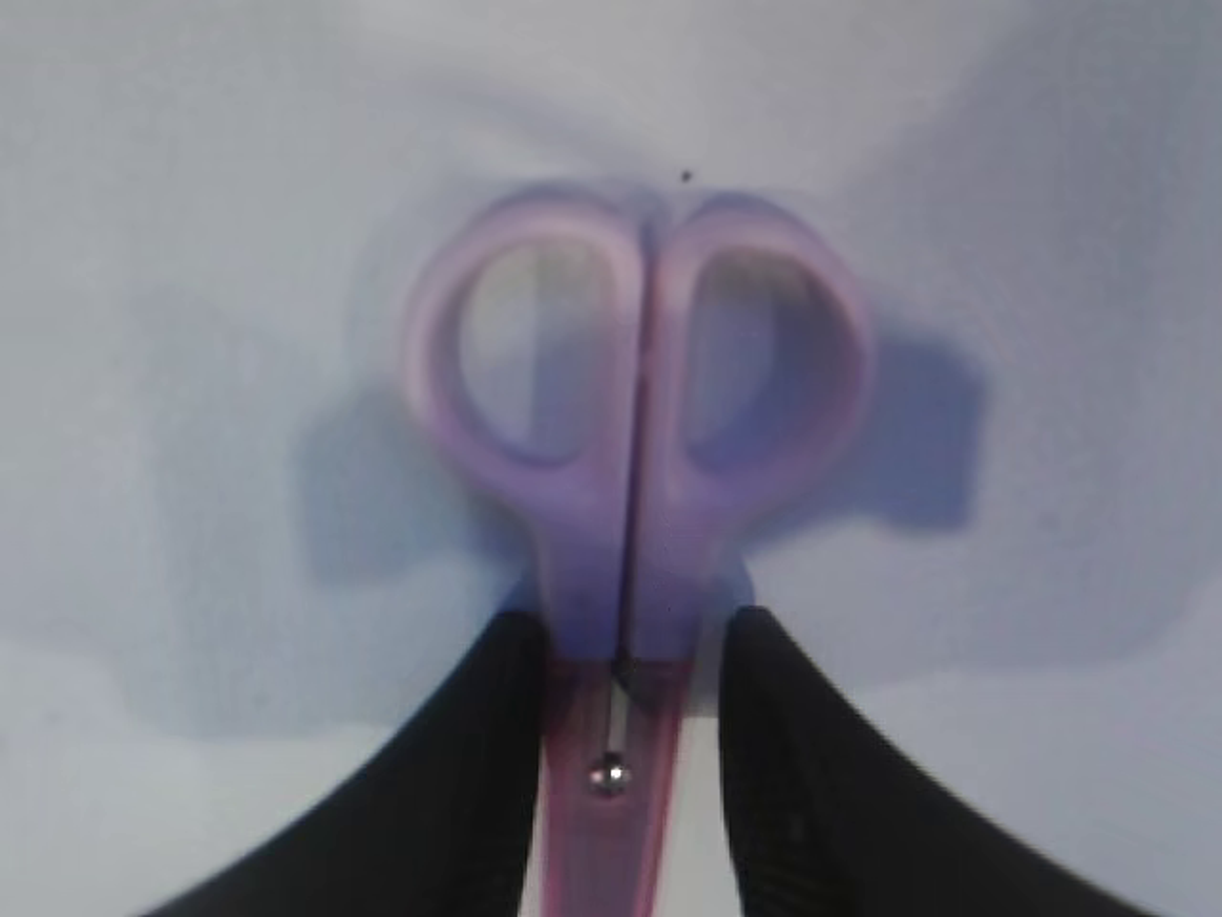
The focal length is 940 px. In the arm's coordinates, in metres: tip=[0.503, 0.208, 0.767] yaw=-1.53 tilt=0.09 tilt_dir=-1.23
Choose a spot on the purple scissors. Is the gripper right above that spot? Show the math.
Purple scissors: pixel (634, 520)
Where the gripper would land: (630, 675)
Gap right in the image ~ 0.000 m
Gap up in the image ~ 0.022 m
Image right, in the arm's axes = (cos(yaw), sin(yaw)) = (cos(-1.53), sin(-1.53)) = (0.041, -0.999)
Image up, in the arm's axes = (-sin(yaw), cos(yaw)) = (0.999, 0.041)
Move = gap right * image right + gap up * image up = 0.000 * (0.041, -0.999) + 0.022 * (0.999, 0.041) = (0.022, 0.001) m
New position = tip + move = (0.503, 0.208) + (0.022, 0.001) = (0.525, 0.209) m
Length of the move = sqrt(0.022**2 + 0.001**2) = 0.022 m
Lined up (within 0.02 m)? 0.022 >= 0.02, so no
